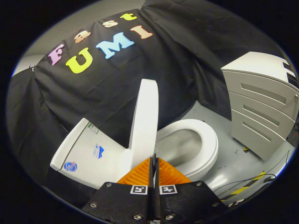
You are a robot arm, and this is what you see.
Q: Would you say the tank at (x=87, y=152) lies more than 0.1 m from where the camera is?
A: Yes.
Q: Camera distance of the grey floor at (x=233, y=161)? Roughly is fine.
A: 0.42 m.
Q: How far does the camera sit from point (x=211, y=51)? Roughly is fine.
A: 0.64 m.
